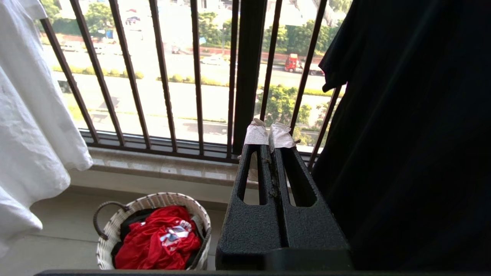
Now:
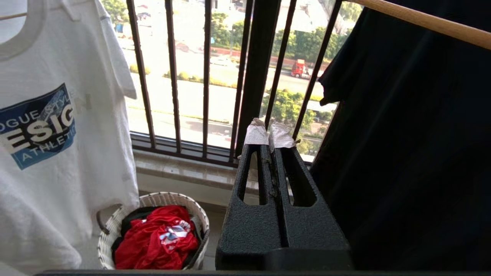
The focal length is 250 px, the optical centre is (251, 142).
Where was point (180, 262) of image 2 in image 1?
[182, 263]
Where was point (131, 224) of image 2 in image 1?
[130, 227]
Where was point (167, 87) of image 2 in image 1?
[159, 90]
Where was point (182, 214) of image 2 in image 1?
[182, 214]
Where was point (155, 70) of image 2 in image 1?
[148, 75]
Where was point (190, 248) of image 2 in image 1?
[192, 248]
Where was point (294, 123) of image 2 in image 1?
[290, 117]
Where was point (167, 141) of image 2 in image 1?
[162, 141]
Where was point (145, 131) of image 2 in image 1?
[139, 132]
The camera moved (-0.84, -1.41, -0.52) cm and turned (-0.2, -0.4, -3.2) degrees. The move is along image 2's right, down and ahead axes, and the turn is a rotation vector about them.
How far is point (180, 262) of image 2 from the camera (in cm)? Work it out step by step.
In image 1: (182, 263)
Lens distortion: small
With the camera's turn undone = (182, 263) rotated by (0.2, 0.4, 3.2) degrees = (177, 258)
Shift in y = 258 - 262 = -4 px, too small to triangulate
Depth by eye ≈ 78.9 cm
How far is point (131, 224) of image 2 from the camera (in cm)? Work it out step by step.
In image 1: (130, 227)
Lens distortion: small
With the camera's turn undone = (130, 227) rotated by (0.2, 0.4, 3.2) degrees = (128, 219)
Shift in y = 219 - 224 = -5 px, too small to triangulate
Depth by eye ≈ 85.6 cm
